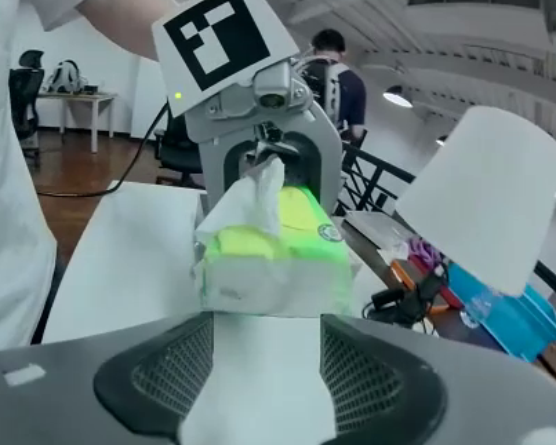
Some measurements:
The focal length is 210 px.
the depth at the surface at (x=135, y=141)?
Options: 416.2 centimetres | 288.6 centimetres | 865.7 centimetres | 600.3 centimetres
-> 288.6 centimetres
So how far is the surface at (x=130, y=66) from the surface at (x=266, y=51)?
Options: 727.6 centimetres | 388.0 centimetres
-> 388.0 centimetres
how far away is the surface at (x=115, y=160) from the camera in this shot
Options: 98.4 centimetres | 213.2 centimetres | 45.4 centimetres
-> 213.2 centimetres
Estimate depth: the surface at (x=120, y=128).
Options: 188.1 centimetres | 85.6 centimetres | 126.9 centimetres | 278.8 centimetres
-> 278.8 centimetres
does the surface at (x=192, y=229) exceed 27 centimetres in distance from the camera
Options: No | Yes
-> Yes
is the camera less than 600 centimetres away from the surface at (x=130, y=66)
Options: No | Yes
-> Yes
